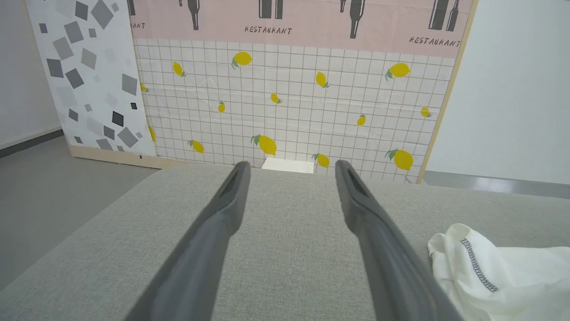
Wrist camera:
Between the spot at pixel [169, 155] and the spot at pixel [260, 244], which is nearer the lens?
The nearer one is the spot at pixel [260, 244].
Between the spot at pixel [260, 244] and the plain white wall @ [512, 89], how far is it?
129.6 centimetres
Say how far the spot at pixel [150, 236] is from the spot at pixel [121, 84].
Somewhere around 99.6 centimetres.
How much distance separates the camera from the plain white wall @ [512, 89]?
Approximately 92.7 centimetres.
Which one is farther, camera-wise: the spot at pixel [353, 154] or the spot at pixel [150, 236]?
The spot at pixel [353, 154].
